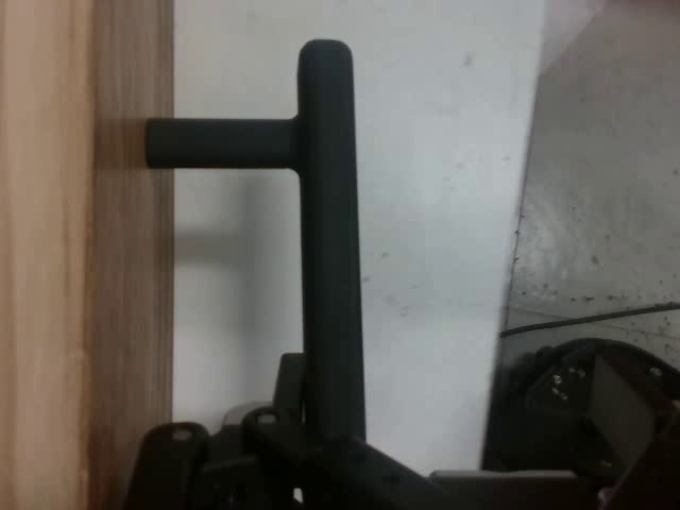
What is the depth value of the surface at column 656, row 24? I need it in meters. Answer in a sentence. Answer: Relative to the camera, the surface at column 656, row 24 sits at a depth of 0.888 meters.
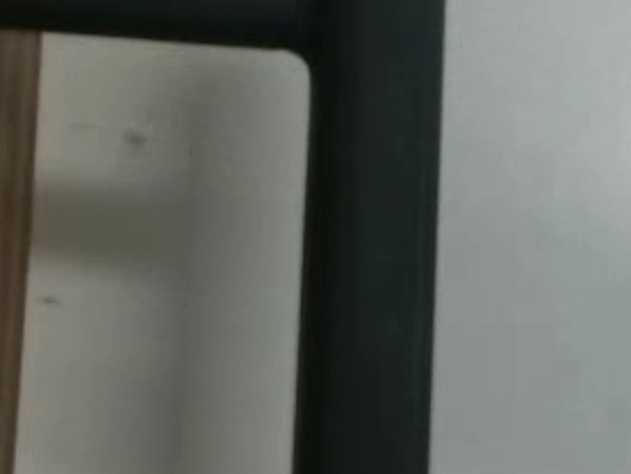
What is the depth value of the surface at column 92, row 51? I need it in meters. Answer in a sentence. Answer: Relative to the camera, the surface at column 92, row 51 sits at a depth of 0.238 meters.
